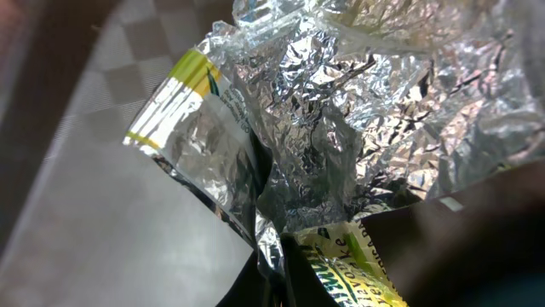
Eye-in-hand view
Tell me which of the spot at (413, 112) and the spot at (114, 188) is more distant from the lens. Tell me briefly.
The spot at (114, 188) is the farther one.
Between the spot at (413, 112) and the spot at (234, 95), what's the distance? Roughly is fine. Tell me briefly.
2 inches
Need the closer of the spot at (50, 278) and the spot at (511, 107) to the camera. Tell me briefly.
The spot at (511, 107) is in front.
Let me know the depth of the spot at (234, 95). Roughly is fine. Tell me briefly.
3 inches from the camera.
